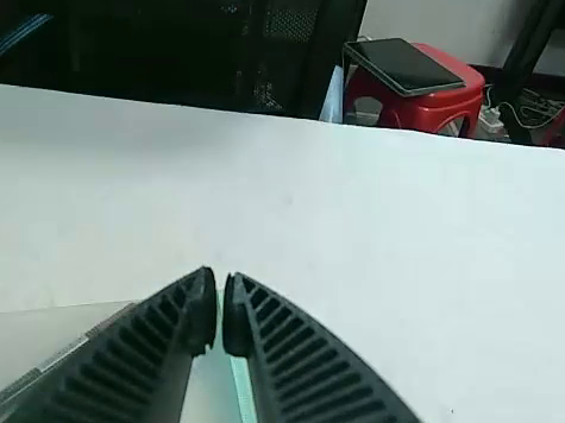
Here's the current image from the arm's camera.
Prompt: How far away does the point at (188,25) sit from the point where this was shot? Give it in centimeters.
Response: 64.1 cm

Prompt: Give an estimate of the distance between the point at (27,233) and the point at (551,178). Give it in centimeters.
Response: 45.5 cm

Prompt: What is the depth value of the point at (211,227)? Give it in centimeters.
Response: 40.8 cm

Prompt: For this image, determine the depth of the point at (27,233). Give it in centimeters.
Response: 37.8 cm

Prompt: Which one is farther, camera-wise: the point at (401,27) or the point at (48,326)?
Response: the point at (401,27)

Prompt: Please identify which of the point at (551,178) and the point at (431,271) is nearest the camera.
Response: the point at (431,271)

